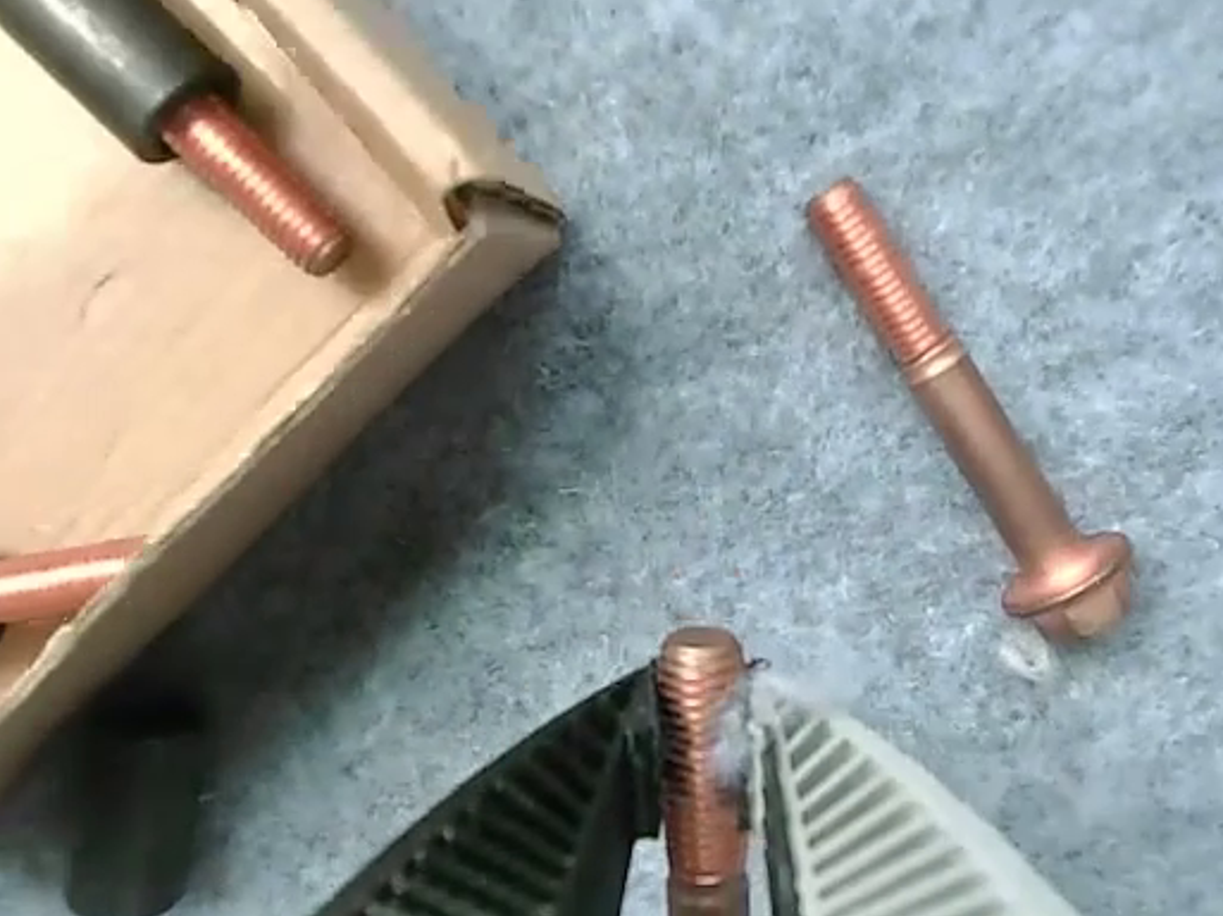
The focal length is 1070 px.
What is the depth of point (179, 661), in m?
0.175
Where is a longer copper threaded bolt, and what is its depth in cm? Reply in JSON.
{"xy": [1066, 585], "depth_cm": 15.6}
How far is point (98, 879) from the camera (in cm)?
16.8
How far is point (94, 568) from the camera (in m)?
0.158
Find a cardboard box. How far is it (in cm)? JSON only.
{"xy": [160, 382], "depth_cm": 16.1}
